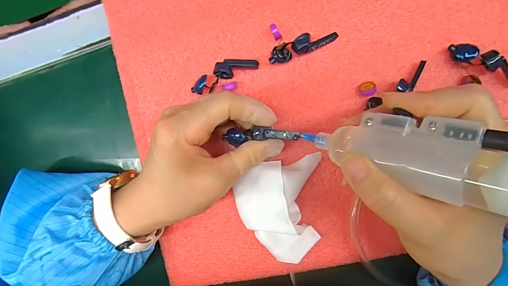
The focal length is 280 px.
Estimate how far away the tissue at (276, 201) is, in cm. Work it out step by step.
Edge pixels: (280, 160), (280, 261)
Real size ≈ 7.9 cm
Size in the image = 261 - 160 = 101 px
Depth = focal length * real size / size in the image = 280 * 7.9 / 101 = 21.9 cm
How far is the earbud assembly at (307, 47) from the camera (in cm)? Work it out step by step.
Edge pixels: (269, 63), (336, 32)
Real size ≈ 5.6 cm
Size in the image = sqrt((336 - 269)^2 + (63 - 32)^2) = 74 px
Depth = focal length * real size / size in the image = 280 * 5.6 / 74 = 21.2 cm
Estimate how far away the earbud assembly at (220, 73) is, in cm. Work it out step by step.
Edge pixels: (191, 92), (254, 59)
Real size ≈ 5.7 cm
Size in the image = sqrt((254 - 191)^2 + (92 - 59)^2) = 71 px
Depth = focal length * real size / size in the image = 280 * 5.7 / 71 = 22.5 cm
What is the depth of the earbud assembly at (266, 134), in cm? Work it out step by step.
Edge pixels: (222, 140), (299, 132)
Real size ≈ 5.5 cm
Size in the image = sqrt((299 - 222)^2 + (140 - 132)^2) = 77 px
Depth = focal length * real size / size in the image = 280 * 5.5 / 77 = 20.0 cm
